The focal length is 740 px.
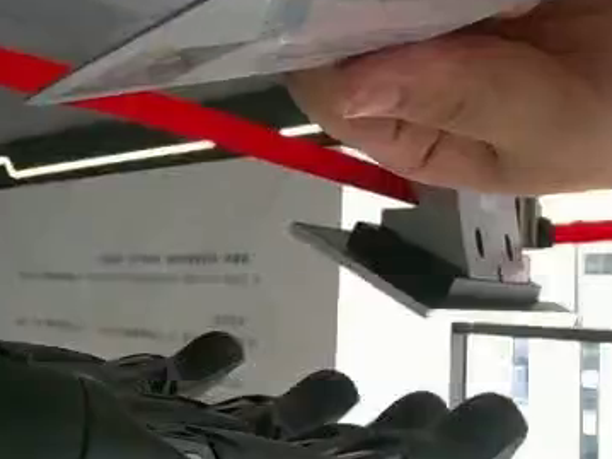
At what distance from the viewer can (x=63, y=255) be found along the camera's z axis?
4809 millimetres

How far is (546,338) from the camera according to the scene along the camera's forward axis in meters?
3.805

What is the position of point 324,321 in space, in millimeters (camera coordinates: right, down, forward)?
(88, 421, 3381)

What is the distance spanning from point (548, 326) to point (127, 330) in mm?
2319

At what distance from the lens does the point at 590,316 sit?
11.839ft

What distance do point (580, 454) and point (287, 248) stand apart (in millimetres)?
1767

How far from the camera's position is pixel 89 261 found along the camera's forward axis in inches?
181.43

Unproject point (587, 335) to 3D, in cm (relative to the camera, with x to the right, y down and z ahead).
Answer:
(139.2, 52.3, 361.2)

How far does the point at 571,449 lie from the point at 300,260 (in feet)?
5.418

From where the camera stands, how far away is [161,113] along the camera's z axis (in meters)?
0.937

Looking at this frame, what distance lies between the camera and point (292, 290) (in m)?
3.528

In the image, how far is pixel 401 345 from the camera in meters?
3.739

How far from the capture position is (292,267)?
3.556m

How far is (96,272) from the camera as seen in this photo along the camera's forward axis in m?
4.536

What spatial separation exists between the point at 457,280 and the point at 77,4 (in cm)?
215.2

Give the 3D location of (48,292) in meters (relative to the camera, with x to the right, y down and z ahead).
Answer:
(-1.669, 0.410, 4.835)
